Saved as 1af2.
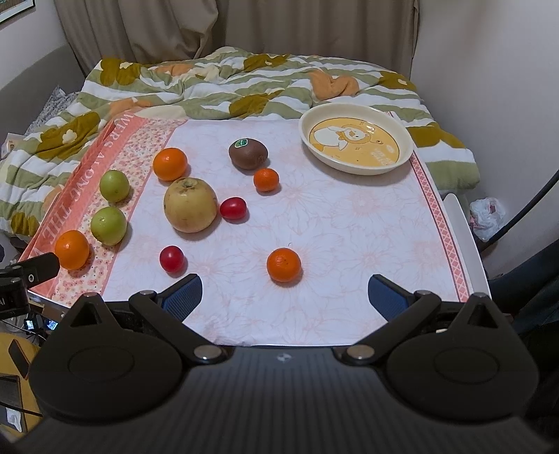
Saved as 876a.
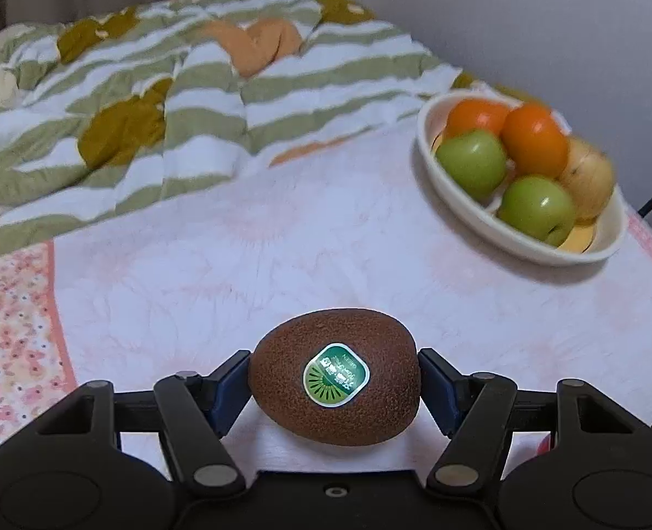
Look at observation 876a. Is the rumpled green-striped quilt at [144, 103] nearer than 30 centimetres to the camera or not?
no
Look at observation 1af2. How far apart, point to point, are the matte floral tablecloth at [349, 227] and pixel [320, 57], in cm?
121.7 centimetres
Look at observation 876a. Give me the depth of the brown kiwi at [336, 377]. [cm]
12.6 centimetres
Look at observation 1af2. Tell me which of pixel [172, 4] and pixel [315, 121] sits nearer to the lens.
pixel [315, 121]
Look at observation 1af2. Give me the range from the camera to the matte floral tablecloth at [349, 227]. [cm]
33.2 centimetres
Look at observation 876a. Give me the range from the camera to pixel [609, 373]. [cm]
22.6 centimetres
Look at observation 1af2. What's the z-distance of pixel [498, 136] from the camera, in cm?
63.0 centimetres
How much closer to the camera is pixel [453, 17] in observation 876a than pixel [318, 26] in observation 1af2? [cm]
28.1 centimetres
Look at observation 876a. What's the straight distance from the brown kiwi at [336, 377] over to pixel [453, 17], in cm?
107.8 centimetres
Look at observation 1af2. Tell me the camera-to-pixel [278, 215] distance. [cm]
34.6 centimetres
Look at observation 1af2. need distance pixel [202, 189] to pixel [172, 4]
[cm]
134.2 centimetres
